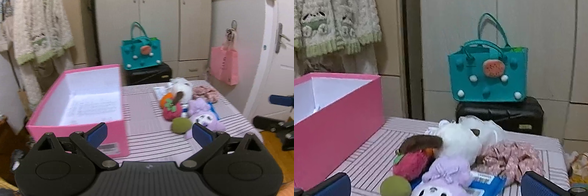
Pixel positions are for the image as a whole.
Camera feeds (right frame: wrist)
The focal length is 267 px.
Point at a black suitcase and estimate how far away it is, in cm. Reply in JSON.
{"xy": [498, 113], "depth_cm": 99.1}
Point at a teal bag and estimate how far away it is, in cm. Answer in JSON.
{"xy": [487, 74], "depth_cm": 97.4}
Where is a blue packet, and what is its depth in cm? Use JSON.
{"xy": [482, 195], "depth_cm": 32.6}
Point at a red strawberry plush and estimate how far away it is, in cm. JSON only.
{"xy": [411, 165], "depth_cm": 35.0}
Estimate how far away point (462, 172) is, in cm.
32.0
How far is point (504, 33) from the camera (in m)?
1.08
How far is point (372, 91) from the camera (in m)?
0.52
